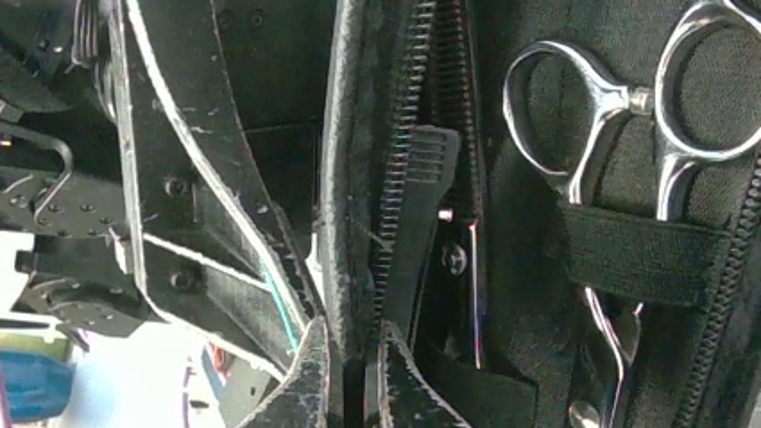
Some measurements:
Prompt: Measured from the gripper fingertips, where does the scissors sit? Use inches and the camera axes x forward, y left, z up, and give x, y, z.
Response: (1.0, -2.3, -0.7)

